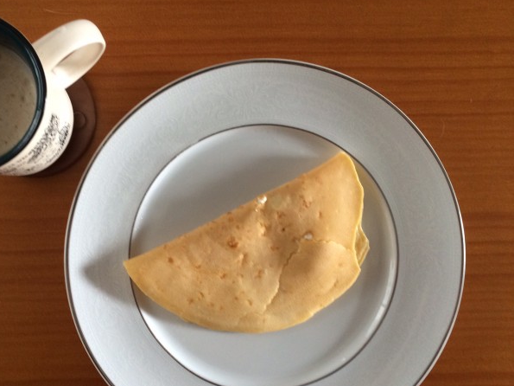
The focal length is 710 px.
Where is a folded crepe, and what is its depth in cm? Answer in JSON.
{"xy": [264, 256], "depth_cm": 43.1}
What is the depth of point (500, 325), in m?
0.444
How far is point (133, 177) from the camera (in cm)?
43.2
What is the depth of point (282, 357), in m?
0.435
